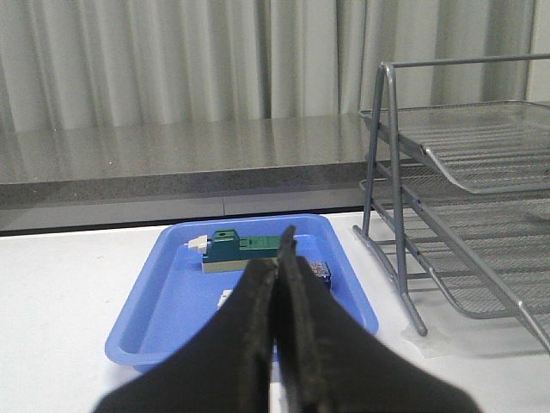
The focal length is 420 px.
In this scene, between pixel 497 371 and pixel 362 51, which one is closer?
pixel 497 371

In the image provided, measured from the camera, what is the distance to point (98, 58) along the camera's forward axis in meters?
1.24

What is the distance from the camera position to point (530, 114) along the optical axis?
65.6 centimetres

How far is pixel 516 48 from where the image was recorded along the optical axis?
1.29 meters

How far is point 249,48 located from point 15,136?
71.7 centimetres

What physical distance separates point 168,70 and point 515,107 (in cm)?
92.9

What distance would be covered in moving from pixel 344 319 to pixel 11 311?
56.5 cm

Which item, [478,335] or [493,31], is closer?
[478,335]

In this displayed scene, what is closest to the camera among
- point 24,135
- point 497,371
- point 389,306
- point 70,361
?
point 497,371

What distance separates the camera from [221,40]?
1252 millimetres

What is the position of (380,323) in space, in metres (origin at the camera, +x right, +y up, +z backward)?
(0.113, -0.147, -0.458)

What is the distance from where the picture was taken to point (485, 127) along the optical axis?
2.181 feet

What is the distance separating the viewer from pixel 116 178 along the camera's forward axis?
2.390 ft

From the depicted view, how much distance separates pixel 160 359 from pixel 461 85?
50.66 inches

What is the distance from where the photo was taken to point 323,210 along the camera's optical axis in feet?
2.56

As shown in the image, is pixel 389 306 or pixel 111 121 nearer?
pixel 389 306

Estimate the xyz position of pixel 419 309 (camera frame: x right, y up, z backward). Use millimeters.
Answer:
(162, -137, -476)

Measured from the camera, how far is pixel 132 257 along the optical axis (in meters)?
0.64

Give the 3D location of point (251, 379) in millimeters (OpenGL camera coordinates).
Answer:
(-4, -30, -67)

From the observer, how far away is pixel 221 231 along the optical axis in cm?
59.5

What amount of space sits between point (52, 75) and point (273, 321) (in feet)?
4.46

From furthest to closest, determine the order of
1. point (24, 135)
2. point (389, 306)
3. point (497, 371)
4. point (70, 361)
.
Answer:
point (24, 135) → point (389, 306) → point (70, 361) → point (497, 371)

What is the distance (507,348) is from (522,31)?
1.19 metres
